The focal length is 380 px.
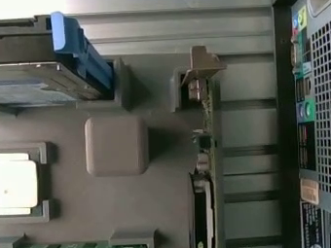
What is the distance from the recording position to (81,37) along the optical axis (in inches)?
7.20

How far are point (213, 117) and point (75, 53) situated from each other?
0.341 ft

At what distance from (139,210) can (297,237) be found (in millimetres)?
134

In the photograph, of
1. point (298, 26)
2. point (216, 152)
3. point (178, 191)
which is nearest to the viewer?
point (216, 152)

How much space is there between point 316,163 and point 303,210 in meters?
0.056

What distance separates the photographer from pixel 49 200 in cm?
31.4

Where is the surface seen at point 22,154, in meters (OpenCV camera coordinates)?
(-0.114, 0.025, 0.313)

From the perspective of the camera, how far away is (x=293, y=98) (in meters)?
0.309

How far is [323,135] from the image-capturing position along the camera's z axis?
257mm

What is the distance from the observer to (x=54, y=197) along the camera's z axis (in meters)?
0.323

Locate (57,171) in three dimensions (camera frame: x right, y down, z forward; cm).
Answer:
(-9.0, 4.0, 32.4)

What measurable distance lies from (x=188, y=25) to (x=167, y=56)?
0.111ft

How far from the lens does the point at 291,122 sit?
1.013 ft

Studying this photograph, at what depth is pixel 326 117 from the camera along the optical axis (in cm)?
25.1

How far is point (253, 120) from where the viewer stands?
1.077ft

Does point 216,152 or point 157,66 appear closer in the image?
point 216,152

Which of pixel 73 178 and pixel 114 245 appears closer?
pixel 114 245
